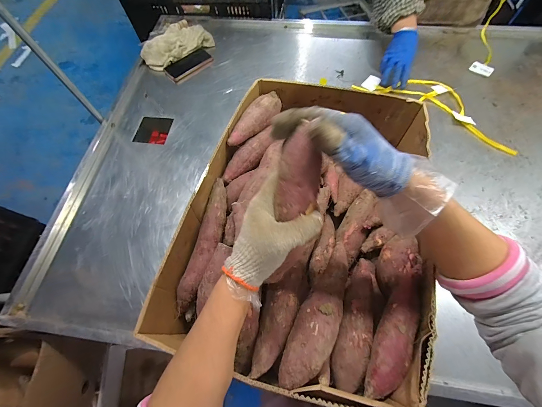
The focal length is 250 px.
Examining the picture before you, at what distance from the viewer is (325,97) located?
1.732 feet

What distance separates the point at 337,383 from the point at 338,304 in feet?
0.344

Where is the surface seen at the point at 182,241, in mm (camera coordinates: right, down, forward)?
(-144, 63, 406)

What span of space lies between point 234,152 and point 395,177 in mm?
333

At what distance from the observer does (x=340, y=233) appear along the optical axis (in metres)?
0.479

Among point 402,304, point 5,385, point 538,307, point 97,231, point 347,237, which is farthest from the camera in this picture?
point 5,385

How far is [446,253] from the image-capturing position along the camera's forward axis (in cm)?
27.3

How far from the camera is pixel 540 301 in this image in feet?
0.795

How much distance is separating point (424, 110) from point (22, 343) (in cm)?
118.6

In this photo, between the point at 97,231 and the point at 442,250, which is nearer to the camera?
the point at 442,250

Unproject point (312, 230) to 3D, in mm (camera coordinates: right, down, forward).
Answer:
(41, 27, 247)

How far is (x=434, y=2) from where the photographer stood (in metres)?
0.771

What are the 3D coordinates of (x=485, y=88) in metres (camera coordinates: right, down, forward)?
(0.646, -0.345, 0.748)

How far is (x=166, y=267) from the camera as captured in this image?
0.363 meters

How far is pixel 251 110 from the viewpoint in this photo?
1.619 ft

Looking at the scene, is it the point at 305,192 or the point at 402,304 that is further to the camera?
the point at 402,304

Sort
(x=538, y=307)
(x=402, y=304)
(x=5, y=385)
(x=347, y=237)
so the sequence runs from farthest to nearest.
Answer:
(x=5, y=385)
(x=347, y=237)
(x=402, y=304)
(x=538, y=307)

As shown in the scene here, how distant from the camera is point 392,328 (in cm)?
33.9

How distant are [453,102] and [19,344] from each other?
1.457m

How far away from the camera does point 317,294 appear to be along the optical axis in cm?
36.1

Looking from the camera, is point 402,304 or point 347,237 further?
point 347,237

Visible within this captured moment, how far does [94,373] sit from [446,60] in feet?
4.572

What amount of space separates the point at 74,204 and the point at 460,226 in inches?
31.80
